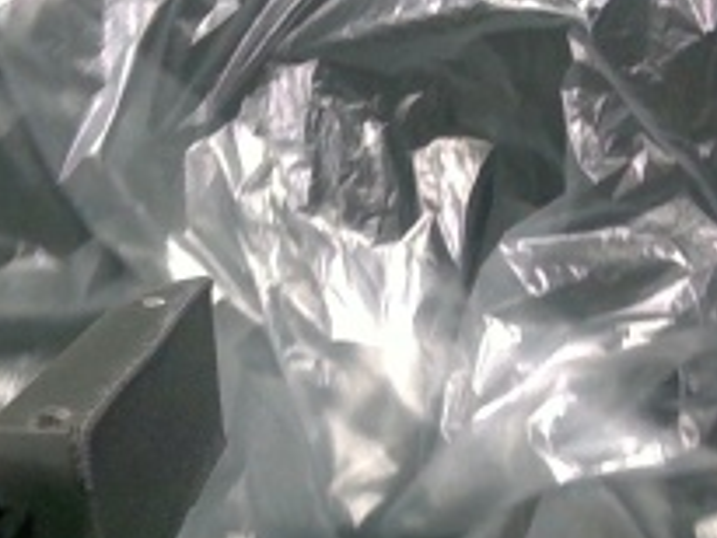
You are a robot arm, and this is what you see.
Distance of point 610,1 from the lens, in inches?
Roughly 7.3 inches.
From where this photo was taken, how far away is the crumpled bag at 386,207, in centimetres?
Roughly 23.1 centimetres.
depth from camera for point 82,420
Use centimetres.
Roughly 6.9 centimetres.
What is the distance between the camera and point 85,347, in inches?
Roughly 3.2 inches.
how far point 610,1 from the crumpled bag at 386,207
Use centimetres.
Roughly 8.6 centimetres.
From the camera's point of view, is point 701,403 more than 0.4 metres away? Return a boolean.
False
